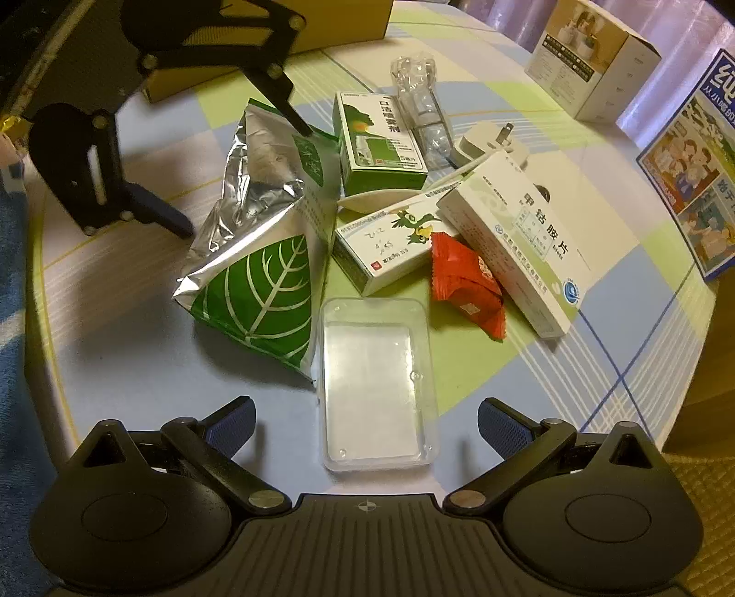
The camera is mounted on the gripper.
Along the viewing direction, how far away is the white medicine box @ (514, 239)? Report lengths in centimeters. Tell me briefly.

The white medicine box @ (514, 239) sits 19.3 cm from the camera.

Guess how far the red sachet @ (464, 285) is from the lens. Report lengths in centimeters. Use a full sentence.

From the lens, the red sachet @ (464, 285) is about 18.3 cm away.

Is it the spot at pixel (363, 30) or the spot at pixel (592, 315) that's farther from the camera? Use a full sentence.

Checking the spot at pixel (363, 30) against the spot at pixel (592, 315), the farther from the camera turns out to be the spot at pixel (363, 30).

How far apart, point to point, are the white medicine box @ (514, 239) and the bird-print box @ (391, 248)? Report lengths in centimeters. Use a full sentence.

The straight-line distance between the white medicine box @ (514, 239) and the bird-print box @ (391, 248) is 7.9 cm.

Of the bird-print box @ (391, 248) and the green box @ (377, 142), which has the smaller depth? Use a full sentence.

Measured from the camera, the closer of the bird-print box @ (391, 248) and the green box @ (377, 142) is the bird-print box.

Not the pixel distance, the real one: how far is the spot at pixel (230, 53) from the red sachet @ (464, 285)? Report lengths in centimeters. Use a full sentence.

In the real scene, the spot at pixel (230, 53) and the red sachet @ (464, 285) are separated by 16.6 cm, point to point.

